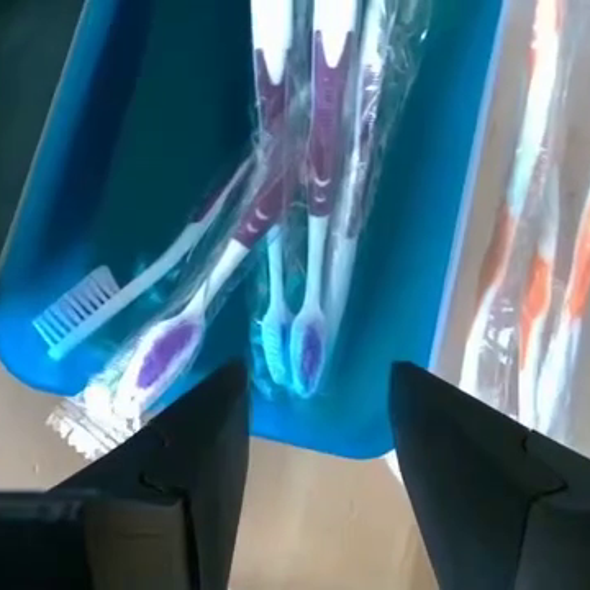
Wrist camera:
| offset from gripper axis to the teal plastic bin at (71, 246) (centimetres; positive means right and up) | (-8, 1) |
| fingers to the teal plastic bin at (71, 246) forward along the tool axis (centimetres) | 9 |
